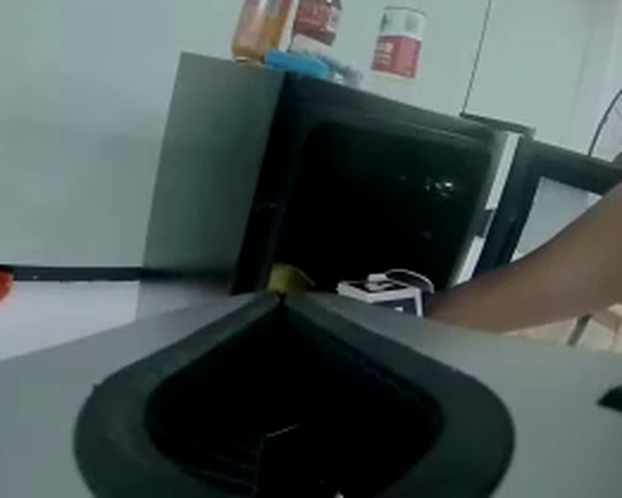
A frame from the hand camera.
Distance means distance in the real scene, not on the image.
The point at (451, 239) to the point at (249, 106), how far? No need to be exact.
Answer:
15 inches.
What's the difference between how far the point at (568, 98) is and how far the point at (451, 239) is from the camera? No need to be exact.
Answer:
65 inches.
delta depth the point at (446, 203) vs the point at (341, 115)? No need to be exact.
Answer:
9 inches.
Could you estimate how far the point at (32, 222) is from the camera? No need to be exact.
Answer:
27 inches.
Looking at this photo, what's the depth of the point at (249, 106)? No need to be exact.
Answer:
11 inches.
